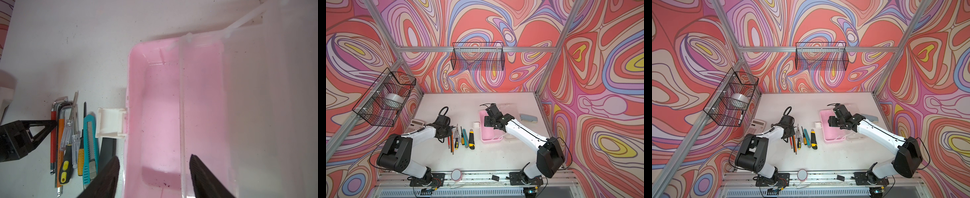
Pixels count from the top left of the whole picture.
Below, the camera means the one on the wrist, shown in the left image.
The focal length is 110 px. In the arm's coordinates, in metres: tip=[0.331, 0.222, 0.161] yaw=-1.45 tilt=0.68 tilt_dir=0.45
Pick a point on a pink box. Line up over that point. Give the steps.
Pink box: at (132, 86)
Going straight down, the gripper lands at: (169, 136)
Error right in the picture ≈ -0.058 m
Error up in the picture ≈ 0.091 m
Picture right, in the arm's axes = (cos(yaw), sin(yaw)) = (cos(-1.45), sin(-1.45)) = (0.121, -0.993)
Picture up, in the arm's axes = (-sin(yaw), cos(yaw)) = (0.993, 0.121)
Move = error right × picture right + error up × picture up = -0.058 × (0.121, -0.993) + 0.091 × (0.993, 0.121) = (0.083, 0.069) m
Goal = tip + move = (0.331, 0.222) + (0.083, 0.069) = (0.414, 0.291) m
Distance to move = √(0.083² + 0.069²) = 0.108 m
Lined up to begin with (within 0.02 m)? 0.108 ≥ 0.02, so no
